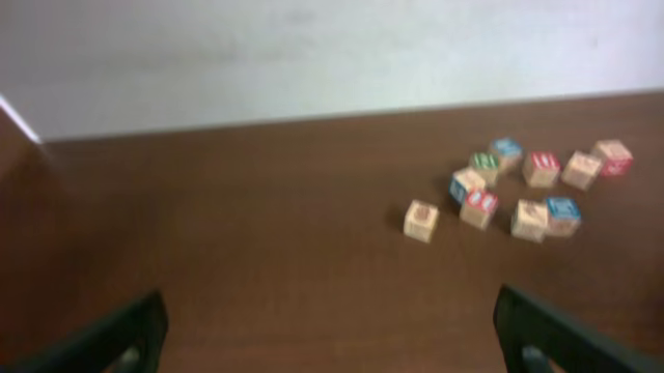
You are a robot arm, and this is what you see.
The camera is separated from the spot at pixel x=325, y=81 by 57.3 centimeters.
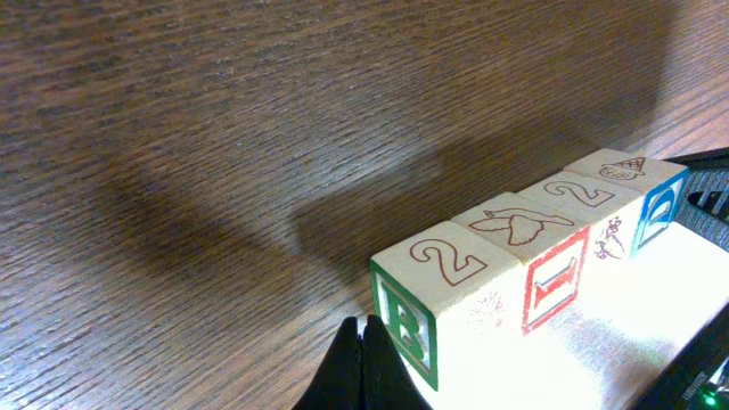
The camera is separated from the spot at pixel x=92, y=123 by 6.3 centimeters.
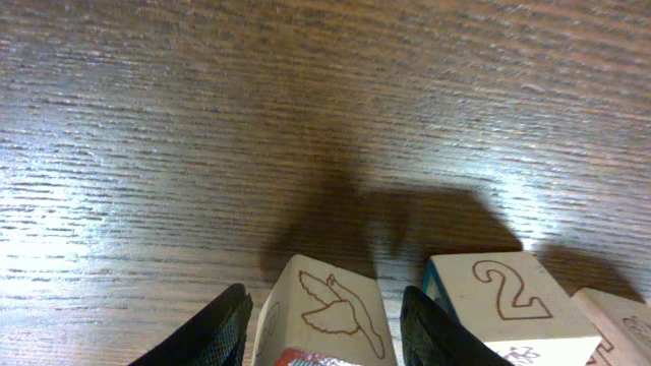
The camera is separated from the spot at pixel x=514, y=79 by 7.5 centimeters.
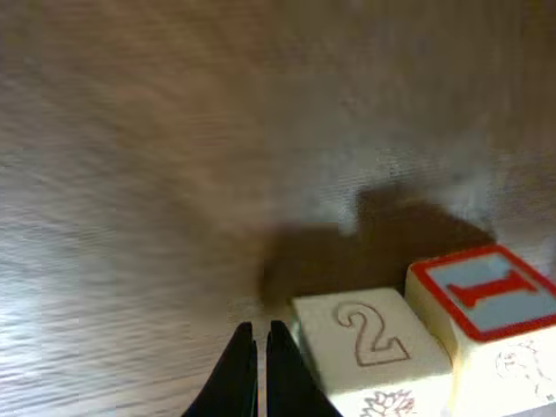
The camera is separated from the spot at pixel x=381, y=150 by 9.1 centimeters.
